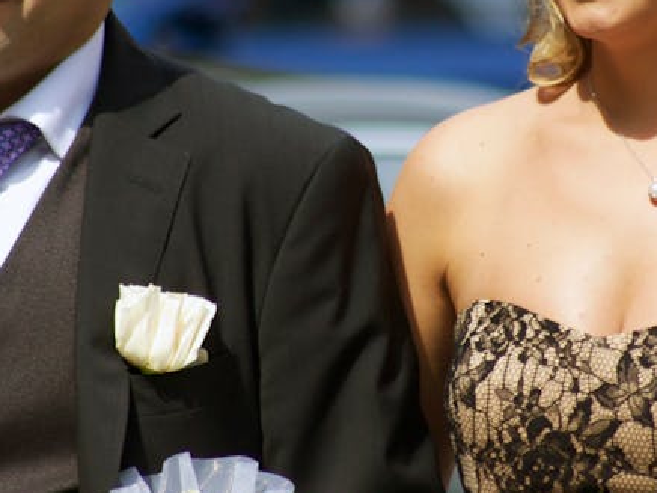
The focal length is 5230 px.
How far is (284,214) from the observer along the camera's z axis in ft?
18.8

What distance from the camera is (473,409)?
19.9 ft

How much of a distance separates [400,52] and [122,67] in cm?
1170

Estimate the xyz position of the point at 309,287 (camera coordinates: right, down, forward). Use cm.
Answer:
(-2, 4, 569)

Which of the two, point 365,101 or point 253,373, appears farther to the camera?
point 365,101

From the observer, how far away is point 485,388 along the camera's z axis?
6.04 meters

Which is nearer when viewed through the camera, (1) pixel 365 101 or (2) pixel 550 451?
(2) pixel 550 451

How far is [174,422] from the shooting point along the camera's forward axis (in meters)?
5.58

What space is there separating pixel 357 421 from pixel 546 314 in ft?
1.58

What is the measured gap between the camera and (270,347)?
5.67 m

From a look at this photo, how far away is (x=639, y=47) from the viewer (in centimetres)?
628

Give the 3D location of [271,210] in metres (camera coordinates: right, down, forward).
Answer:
(-0.06, -0.04, 5.75)

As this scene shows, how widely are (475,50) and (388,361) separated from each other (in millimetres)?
11765

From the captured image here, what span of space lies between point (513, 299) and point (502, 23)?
37.9 feet

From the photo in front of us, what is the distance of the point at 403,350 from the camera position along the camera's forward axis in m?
5.92

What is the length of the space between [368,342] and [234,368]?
0.58ft

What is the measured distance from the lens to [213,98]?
19.5 feet

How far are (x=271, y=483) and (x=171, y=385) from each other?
16 cm

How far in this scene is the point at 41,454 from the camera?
5.58m

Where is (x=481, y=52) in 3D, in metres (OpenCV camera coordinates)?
(0.51, -0.65, 17.54)
